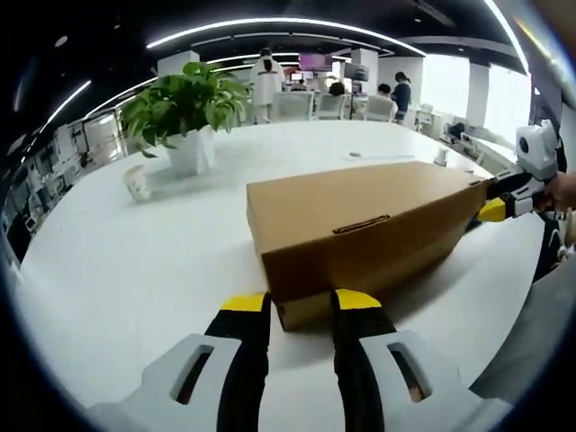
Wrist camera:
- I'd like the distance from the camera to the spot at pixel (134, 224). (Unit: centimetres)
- 30.5 centimetres.
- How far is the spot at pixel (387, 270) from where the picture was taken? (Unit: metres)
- 0.133 metres.
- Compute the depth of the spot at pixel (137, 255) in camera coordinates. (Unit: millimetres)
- 240 millimetres.
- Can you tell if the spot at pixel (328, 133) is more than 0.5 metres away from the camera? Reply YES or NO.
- YES.
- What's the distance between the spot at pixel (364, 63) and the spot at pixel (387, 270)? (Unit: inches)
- 284.0 inches.
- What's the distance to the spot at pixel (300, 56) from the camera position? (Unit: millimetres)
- 2513 millimetres.
